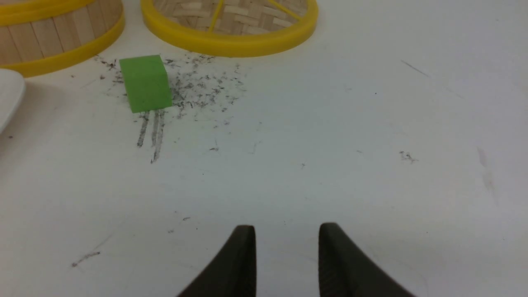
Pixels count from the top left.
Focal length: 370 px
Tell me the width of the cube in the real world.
Roughly 3.6 centimeters.
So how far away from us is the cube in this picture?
Roughly 31.6 centimeters.
